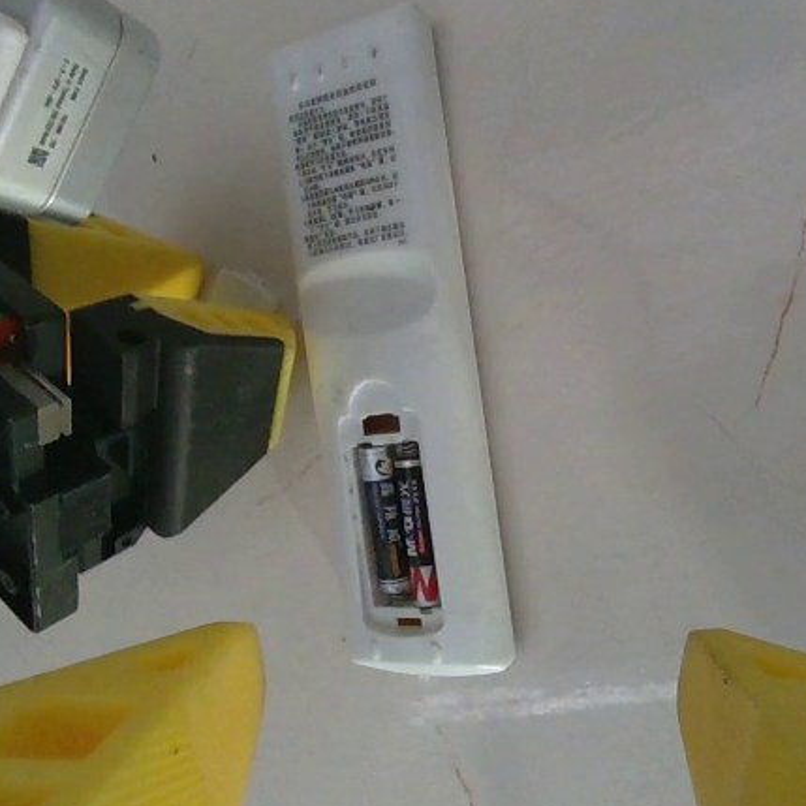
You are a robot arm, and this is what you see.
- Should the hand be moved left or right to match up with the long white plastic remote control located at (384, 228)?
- Should be left.
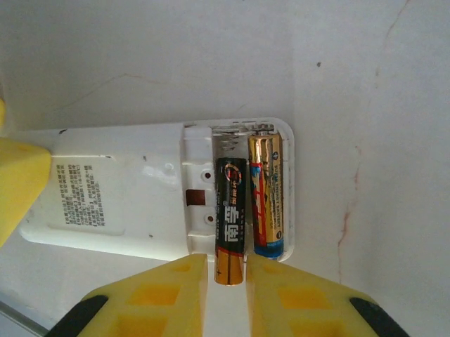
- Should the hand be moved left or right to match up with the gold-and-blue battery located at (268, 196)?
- Should be right.
